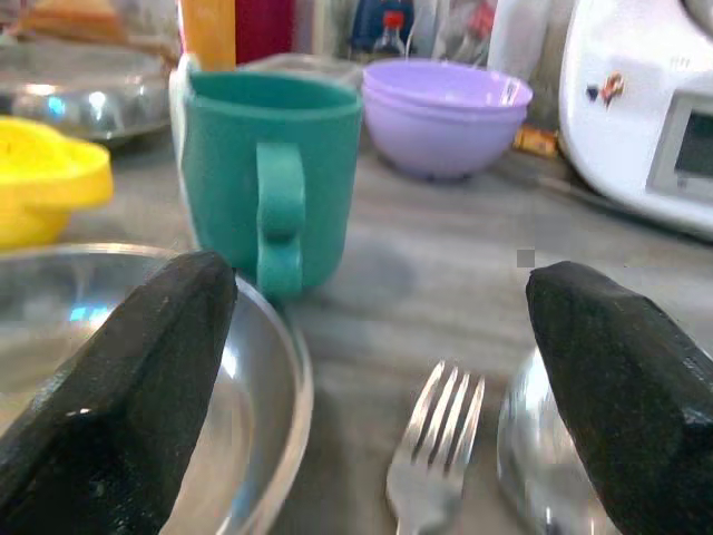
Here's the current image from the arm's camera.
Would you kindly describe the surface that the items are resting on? A greyish, streaked tabletop or counter
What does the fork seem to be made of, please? Shiny metal
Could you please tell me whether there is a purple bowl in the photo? Yes, there is a purple bowl towards the back.
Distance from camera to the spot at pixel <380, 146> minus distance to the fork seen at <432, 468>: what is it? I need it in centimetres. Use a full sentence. Relative to the fork seen at <432, 468>, the spot at pixel <380, 146> is further back by 24.0 cm.
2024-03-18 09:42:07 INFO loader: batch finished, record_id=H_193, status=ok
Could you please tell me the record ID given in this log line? H_193
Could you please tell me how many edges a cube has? 12 edges
